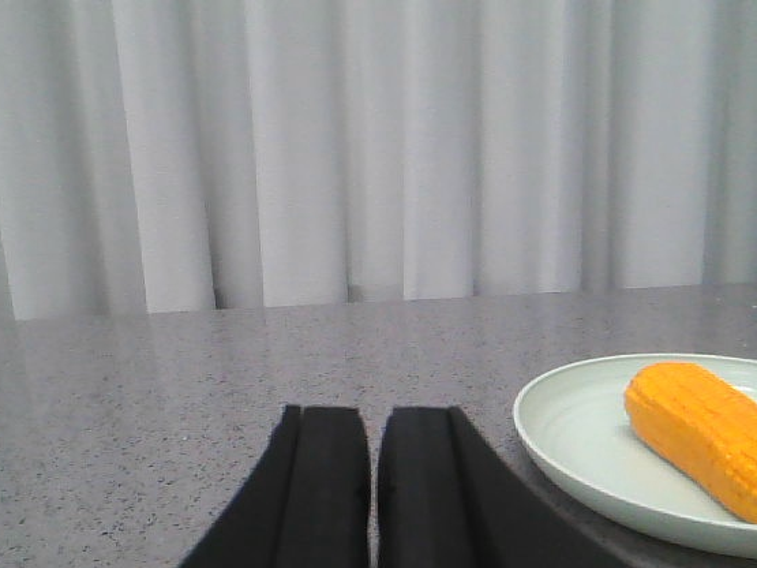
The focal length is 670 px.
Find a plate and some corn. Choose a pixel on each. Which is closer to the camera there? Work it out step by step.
Plate: at (570, 417), depth ~ 39.4 cm
Corn: at (749, 458), depth ~ 28.9 cm
Depths: 28.9 < 39.4
Closer to the camera: corn
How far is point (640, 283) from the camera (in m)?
0.72
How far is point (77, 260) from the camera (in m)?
0.71
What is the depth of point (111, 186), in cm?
69.9
